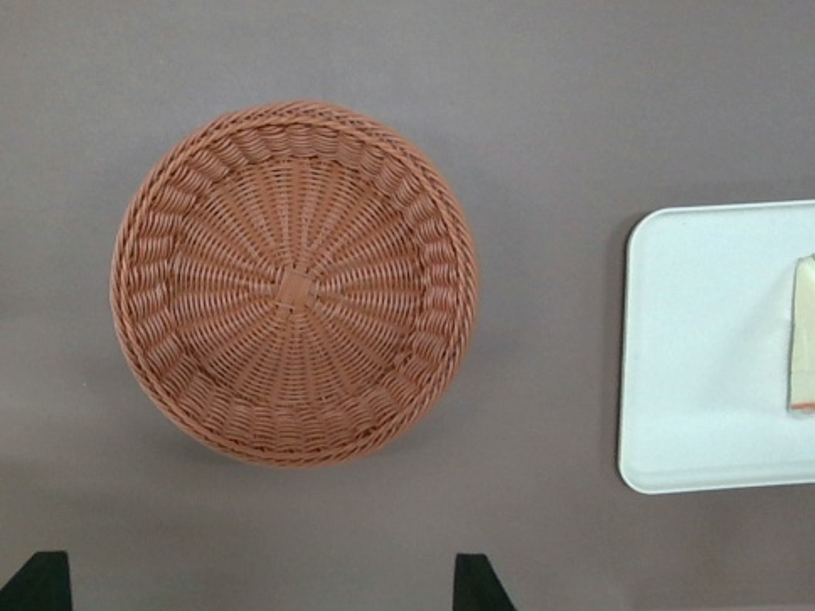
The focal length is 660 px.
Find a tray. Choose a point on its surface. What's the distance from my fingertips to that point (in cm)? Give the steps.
Where the fingertips would meet: pixel (267, 563), depth ≈ 16.3 cm
Tray: pixel (706, 425), depth ≈ 61.0 cm
Forward = object depth - fingertip depth = 61.0 - 16.3 = 44.7 cm
Right of the fingertips ≈ 37.9 cm
Down from the fingertips ≈ 1.4 cm
Distance = √(forward² + right² + down²) = √(44.7² + 37.9² + 1.4²) = 58.6 cm
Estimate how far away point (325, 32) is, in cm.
53.2
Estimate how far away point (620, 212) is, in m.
0.57
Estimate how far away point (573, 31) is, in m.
0.54
